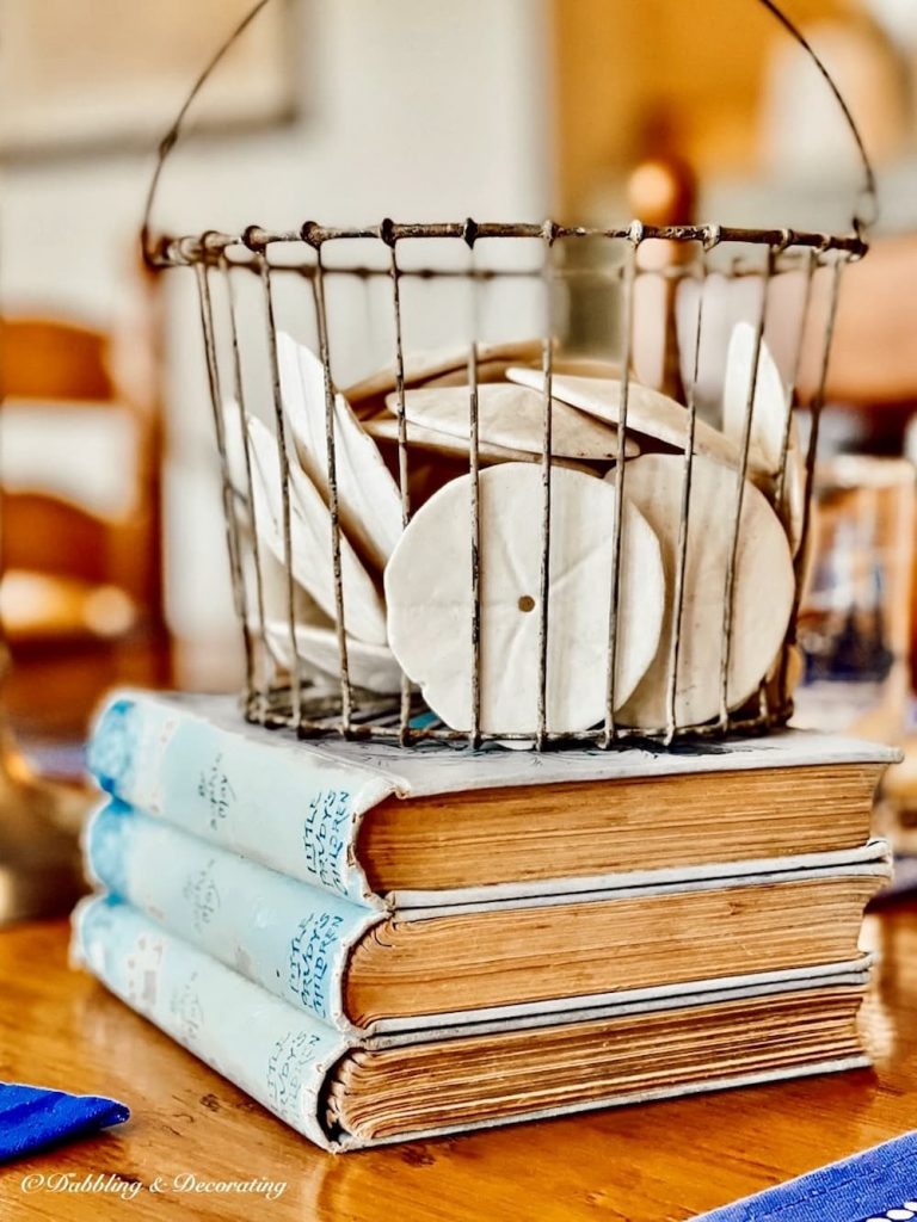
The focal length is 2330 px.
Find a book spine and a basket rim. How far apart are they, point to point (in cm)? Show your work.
Book spine: pixel (238, 791), depth ~ 58.3 cm
Basket rim: pixel (474, 233), depth ~ 53.9 cm
Difference in the image plane ~ 14.5 cm
Depth difference = 58.3 - 53.9 = 4.4 cm
Distance = sqrt(difference in the image plane**2 + depth difference**2) = sqrt(14.5**2 + 4.4**2) = 15.2 cm
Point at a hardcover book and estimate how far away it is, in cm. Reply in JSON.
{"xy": [480, 802], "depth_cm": 54.1}
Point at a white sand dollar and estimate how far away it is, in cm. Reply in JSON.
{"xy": [517, 600], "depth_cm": 57.4}
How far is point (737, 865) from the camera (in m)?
0.568
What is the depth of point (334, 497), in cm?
57.7
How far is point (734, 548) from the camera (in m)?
0.582
